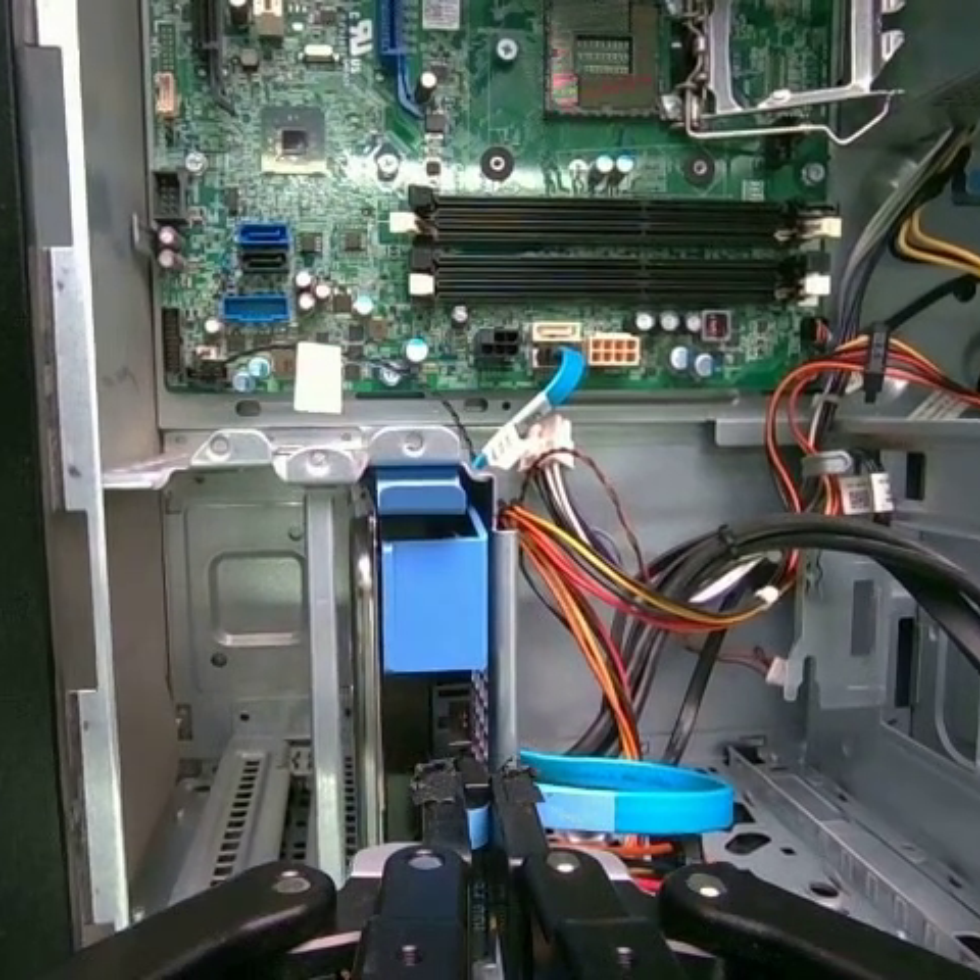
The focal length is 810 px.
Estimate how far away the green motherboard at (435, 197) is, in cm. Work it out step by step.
Real size ≈ 24.8 cm
Endpoints: (152, 197), (825, 197)
Apparent size = 825 - 152 = 673 px
Depth = focal length · real size / apparent size = 810 · 24.8 / 673 = 29.8 cm
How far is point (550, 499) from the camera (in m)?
0.30
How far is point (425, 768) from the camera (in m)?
0.17
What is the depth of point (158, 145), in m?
0.28
